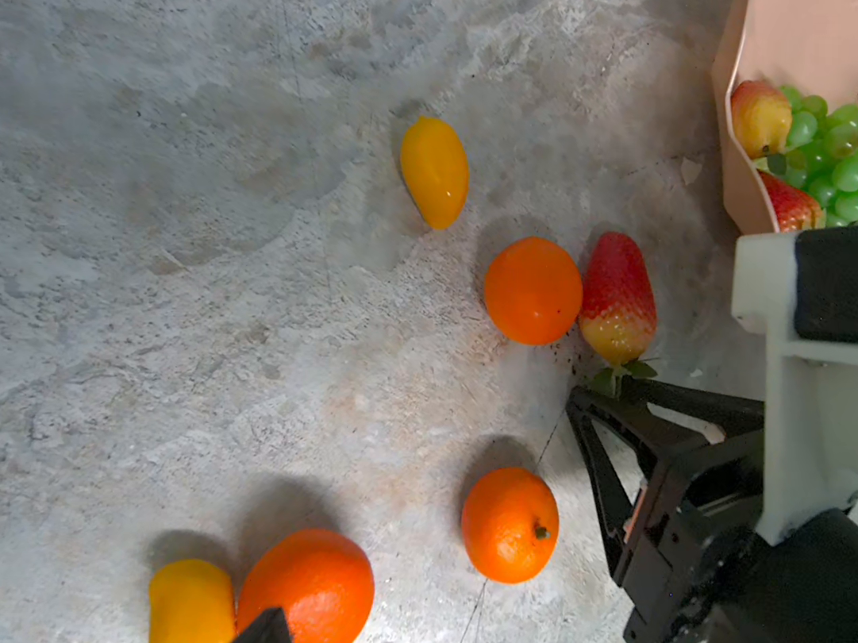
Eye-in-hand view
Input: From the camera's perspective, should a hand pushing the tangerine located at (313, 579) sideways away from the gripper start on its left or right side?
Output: right
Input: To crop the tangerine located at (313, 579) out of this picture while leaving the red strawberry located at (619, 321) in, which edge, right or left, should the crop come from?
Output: left
